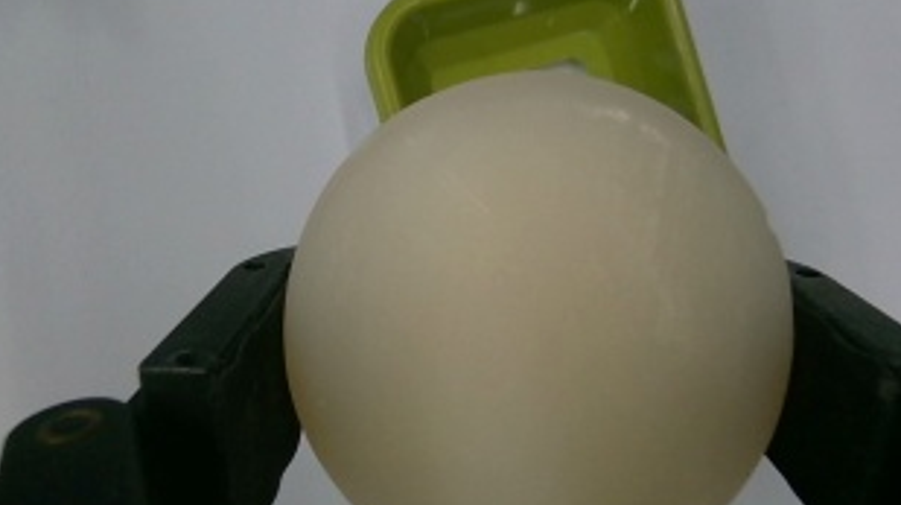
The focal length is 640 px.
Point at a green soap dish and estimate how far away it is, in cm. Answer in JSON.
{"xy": [575, 7], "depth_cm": 20.3}
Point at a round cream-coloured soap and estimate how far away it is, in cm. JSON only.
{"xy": [540, 307], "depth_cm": 6.9}
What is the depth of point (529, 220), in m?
0.069
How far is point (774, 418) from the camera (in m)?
0.080
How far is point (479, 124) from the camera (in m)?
0.073
